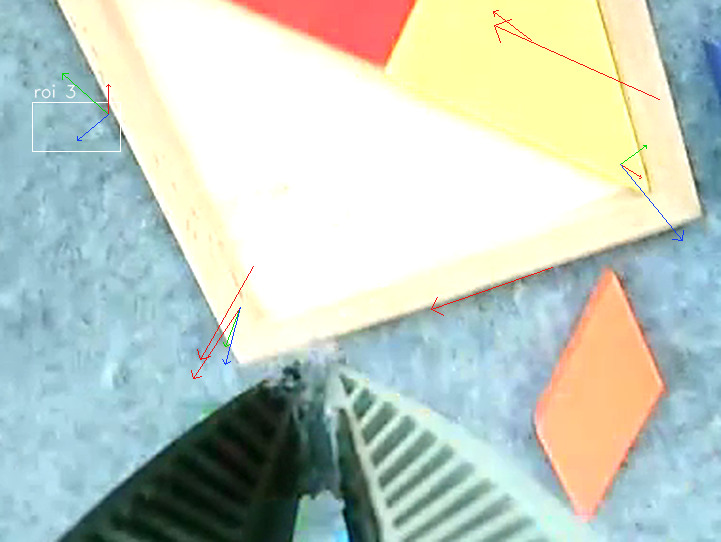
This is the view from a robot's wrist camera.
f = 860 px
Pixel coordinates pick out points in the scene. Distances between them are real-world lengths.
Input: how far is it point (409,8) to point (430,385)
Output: Somewhere around 4.0 inches.
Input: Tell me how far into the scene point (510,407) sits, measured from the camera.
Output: Somewhere near 9.3 inches.
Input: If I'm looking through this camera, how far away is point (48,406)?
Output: 9.6 inches or so.
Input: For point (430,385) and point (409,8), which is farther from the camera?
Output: Point (430,385) is the farther one.
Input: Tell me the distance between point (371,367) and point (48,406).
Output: That's roughly 3.6 inches.
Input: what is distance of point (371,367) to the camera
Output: 9.2 inches or so.
